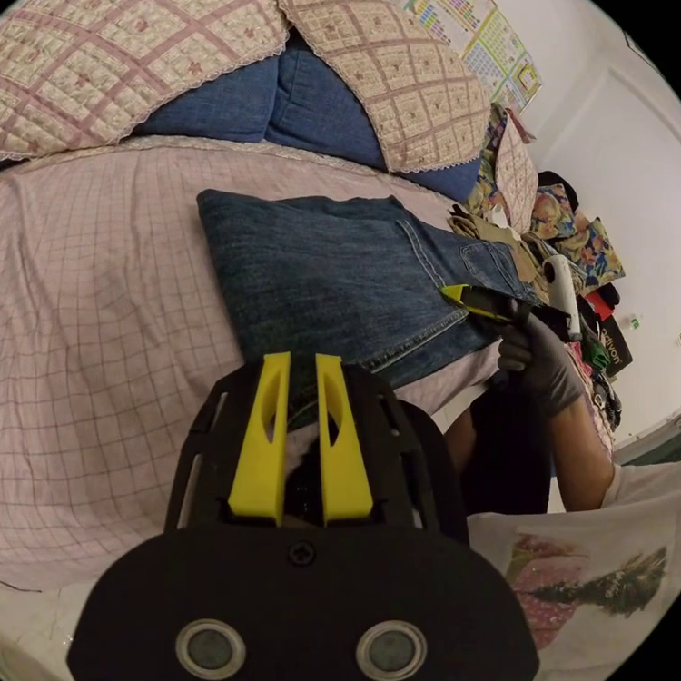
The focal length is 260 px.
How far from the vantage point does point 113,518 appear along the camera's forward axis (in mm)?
114

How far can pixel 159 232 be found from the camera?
0.853ft

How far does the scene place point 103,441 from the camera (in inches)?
5.31

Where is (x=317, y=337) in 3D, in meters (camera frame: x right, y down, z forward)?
(-0.023, -0.003, 0.260)

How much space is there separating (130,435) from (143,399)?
1.25 inches

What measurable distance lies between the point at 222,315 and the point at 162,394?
105mm

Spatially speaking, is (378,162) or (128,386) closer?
(128,386)

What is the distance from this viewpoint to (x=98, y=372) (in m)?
0.152

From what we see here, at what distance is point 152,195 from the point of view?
0.946 feet

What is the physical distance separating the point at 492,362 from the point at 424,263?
315 millimetres

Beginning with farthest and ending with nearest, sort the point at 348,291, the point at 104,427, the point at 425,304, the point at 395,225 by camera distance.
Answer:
the point at 395,225 → the point at 425,304 → the point at 348,291 → the point at 104,427

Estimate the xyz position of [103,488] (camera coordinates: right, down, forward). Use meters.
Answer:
(-0.179, 0.112, 0.119)

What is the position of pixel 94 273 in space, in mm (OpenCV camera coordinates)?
(-263, -80, 191)

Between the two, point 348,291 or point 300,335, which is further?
point 348,291

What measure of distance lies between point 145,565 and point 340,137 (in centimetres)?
94.8

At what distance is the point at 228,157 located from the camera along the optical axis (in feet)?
1.457

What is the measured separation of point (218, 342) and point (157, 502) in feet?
0.509

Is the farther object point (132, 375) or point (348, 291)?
point (348, 291)

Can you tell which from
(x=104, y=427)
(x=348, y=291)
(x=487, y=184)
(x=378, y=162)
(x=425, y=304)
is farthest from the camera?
(x=487, y=184)

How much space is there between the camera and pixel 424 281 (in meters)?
0.443

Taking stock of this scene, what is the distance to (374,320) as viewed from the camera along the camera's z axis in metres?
0.317

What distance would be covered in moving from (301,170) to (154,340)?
555 millimetres

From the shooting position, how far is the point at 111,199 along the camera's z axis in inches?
9.86
